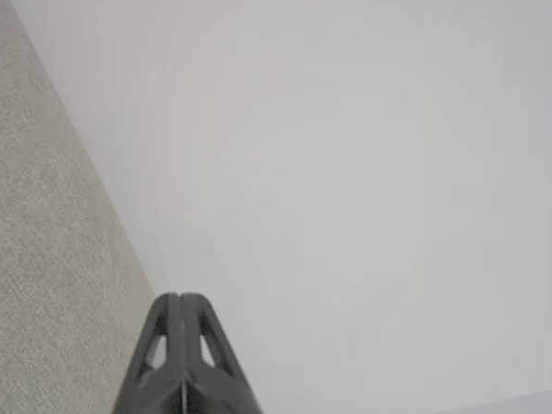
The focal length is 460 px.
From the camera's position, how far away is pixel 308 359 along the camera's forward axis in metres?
0.748

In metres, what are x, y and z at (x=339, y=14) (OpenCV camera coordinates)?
(0.065, -0.206, 0.523)

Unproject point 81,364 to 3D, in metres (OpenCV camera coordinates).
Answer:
(-0.119, 0.097, 0.264)

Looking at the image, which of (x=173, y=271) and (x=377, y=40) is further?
(x=173, y=271)

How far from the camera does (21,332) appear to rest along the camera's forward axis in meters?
0.220

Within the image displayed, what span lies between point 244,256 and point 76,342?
0.406 m

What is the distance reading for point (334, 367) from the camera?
0.749 metres

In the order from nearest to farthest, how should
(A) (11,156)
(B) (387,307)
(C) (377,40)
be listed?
(A) (11,156) → (C) (377,40) → (B) (387,307)

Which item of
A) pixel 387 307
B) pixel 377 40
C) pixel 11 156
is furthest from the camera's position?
pixel 387 307

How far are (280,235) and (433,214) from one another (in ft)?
0.631

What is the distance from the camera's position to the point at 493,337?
712mm

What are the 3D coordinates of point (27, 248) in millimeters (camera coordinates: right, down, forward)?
(-145, 23, 248)

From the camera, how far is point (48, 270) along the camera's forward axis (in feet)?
0.862

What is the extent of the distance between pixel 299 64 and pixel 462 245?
315mm

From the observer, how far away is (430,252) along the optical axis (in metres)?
0.648

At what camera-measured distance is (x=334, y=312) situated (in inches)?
27.48

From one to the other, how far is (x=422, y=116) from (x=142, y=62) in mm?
335

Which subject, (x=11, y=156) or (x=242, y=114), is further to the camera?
(x=242, y=114)

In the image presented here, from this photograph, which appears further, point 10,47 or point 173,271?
point 173,271

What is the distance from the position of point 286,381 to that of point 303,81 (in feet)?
1.613

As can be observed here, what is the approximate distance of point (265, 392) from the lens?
79.3 cm

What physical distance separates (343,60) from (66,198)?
0.355 metres

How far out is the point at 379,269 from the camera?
0.662 m
